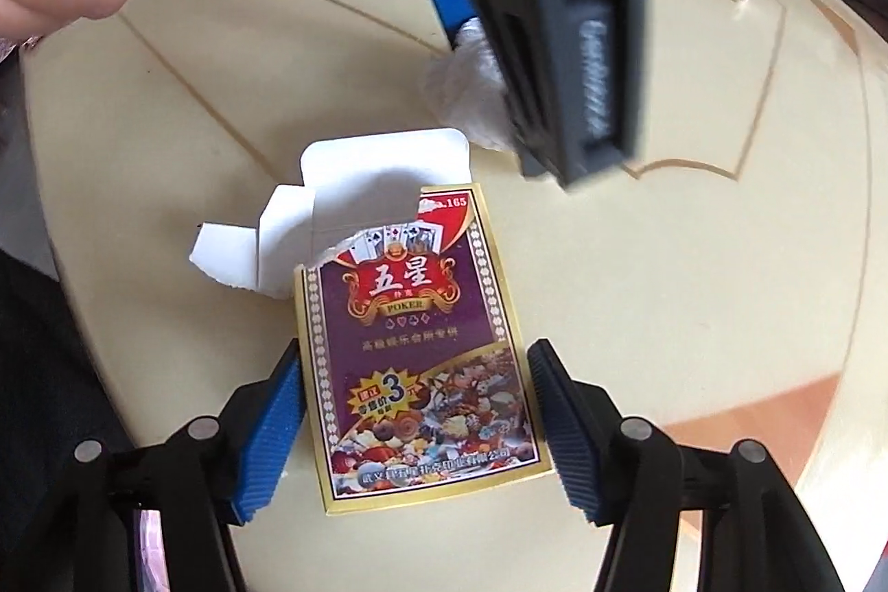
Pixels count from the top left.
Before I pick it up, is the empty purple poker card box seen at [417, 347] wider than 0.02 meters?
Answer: Yep.
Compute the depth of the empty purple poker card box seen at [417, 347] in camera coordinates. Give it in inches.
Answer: Around 4.1 inches.
